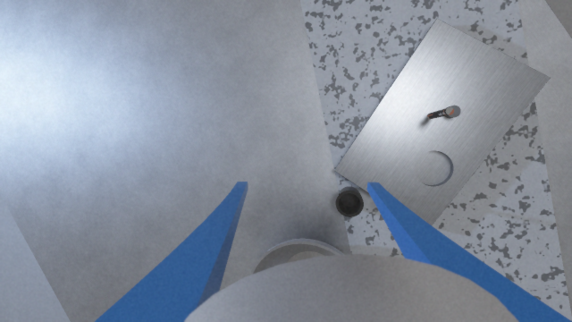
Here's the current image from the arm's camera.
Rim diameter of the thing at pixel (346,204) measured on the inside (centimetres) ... 2.7
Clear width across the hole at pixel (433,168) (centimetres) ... 4.4
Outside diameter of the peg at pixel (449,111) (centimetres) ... 0.7
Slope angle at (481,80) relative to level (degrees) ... 0
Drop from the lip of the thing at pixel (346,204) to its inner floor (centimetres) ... 3.2
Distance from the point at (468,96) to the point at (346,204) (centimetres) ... 19.6
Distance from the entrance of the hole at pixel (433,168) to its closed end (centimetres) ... 1.0
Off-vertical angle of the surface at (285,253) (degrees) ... 44
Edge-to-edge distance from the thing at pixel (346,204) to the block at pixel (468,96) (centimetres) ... 0.6
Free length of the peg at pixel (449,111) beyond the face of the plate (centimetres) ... 6.6
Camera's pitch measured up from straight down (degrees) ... 14
